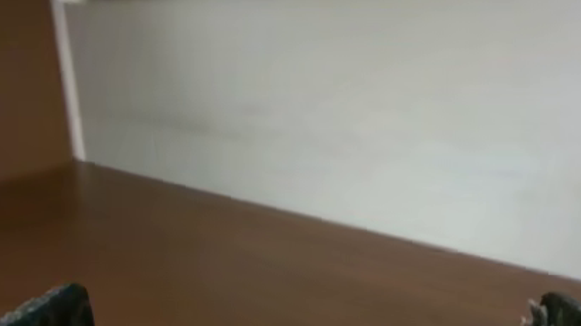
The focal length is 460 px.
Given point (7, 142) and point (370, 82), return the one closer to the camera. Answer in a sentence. In this photo, of point (7, 142) and point (370, 82), the one closer to the camera is point (370, 82).
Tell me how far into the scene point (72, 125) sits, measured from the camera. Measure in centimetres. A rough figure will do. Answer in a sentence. In this image, the depth of point (72, 125) is roughly 109 centimetres.
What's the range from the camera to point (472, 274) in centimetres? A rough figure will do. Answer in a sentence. The range from the camera to point (472, 274) is 59 centimetres.
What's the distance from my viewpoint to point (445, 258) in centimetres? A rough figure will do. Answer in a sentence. In this image, the depth of point (445, 258) is roughly 63 centimetres.
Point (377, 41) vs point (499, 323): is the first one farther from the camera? Yep
